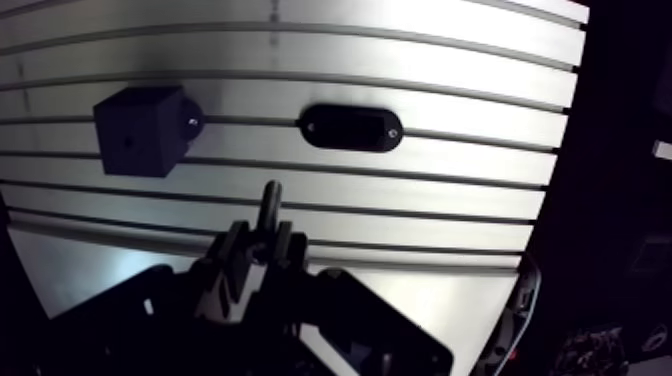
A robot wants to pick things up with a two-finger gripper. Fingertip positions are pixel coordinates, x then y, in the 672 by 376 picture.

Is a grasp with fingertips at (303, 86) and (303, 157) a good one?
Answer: No

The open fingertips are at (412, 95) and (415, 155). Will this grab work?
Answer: No

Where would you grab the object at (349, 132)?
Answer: [[350, 99], [350, 154]]

